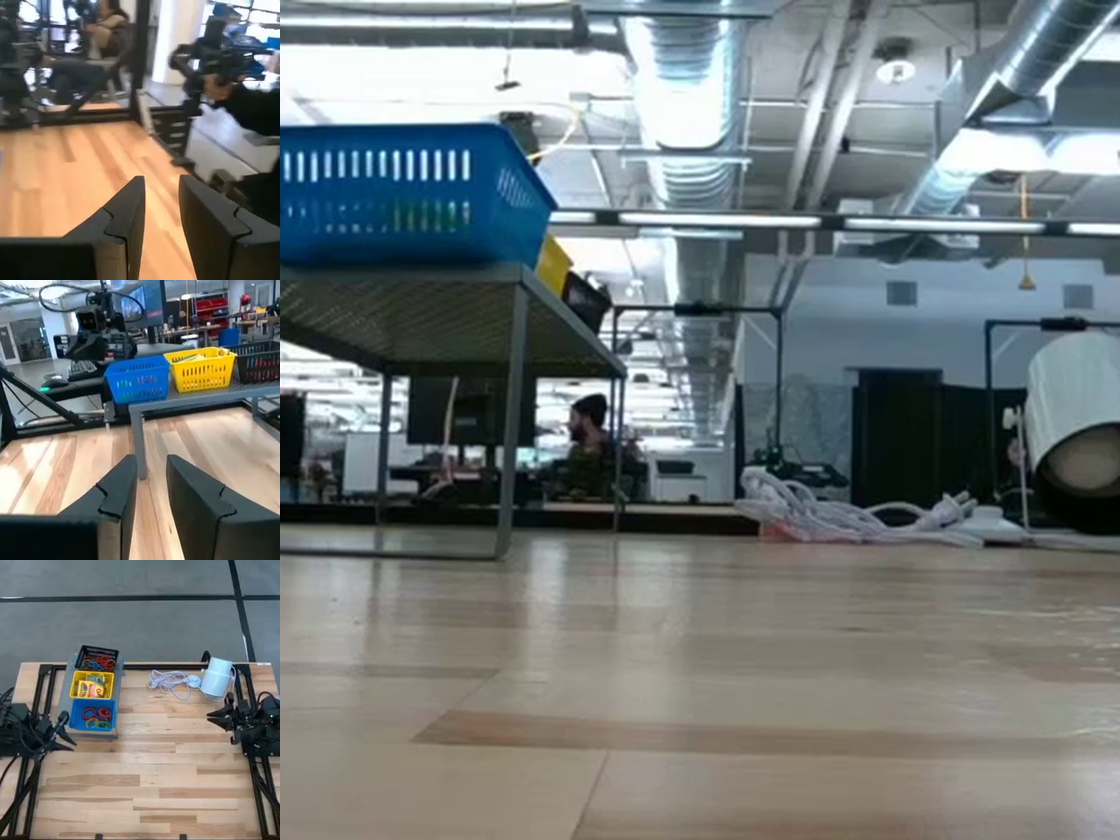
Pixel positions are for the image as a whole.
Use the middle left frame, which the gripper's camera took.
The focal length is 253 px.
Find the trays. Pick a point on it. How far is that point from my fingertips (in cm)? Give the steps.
Where the fingertips would meet: pixel (152, 464), depth ~ 10.9 cm
Trays: pixel (201, 368), depth ~ 43.8 cm
Ahead = object depth - fingertip depth = 43.8 - 10.9 = 32.9 cm
Right of the fingertips ~ 11.8 cm
Down from the fingertips ~ -11.1 cm
Total distance = sqrt(ahead**2 + right**2 + down**2) = sqrt(32.9**2 + 11.8**2 + (-11.1)**2) = 36.7 cm
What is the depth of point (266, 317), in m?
4.635
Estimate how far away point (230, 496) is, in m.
0.067
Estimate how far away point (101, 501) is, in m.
0.064
